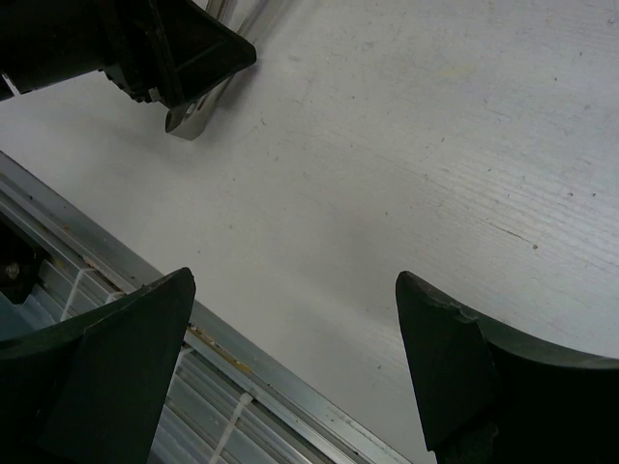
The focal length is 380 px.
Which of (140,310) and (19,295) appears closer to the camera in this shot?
(140,310)

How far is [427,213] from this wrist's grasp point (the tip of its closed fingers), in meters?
0.130

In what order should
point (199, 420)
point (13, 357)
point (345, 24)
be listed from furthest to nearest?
1. point (199, 420)
2. point (345, 24)
3. point (13, 357)

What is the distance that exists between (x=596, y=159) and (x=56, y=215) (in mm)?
477

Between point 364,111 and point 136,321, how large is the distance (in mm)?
217

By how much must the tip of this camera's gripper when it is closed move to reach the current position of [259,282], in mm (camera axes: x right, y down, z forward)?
(-33, 18, 145)

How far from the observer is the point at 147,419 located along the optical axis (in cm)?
10.7

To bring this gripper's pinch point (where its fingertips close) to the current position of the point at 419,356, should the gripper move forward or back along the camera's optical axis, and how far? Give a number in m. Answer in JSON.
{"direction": "back", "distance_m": 0.029}

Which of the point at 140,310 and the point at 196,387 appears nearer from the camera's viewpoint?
the point at 140,310

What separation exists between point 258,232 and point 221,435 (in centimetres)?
16.7

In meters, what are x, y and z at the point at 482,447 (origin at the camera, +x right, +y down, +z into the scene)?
(0.037, 0.045, 0.080)

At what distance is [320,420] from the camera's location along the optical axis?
10.63 inches

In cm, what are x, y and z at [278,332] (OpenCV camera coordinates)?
(-2.4, 7.1, 28.6)

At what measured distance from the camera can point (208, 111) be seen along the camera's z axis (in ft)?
1.033

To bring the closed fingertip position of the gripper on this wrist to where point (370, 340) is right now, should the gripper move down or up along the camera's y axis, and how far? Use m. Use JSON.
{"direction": "down", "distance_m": 0.053}

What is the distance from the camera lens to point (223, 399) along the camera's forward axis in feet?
1.000

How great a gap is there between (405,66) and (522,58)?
0.071 meters

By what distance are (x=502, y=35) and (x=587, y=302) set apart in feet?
0.546

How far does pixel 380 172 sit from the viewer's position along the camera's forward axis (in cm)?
25.9

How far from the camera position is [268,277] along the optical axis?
0.956 feet

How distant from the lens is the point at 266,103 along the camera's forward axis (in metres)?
0.300

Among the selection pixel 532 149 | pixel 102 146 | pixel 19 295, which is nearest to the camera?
pixel 532 149

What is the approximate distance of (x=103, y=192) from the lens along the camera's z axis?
1.227ft

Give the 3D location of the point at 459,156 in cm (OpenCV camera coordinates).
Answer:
(9.5, -5.2, 23.8)

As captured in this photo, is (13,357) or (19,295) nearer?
(13,357)

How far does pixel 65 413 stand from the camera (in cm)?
7.0

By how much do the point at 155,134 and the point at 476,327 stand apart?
0.337 m
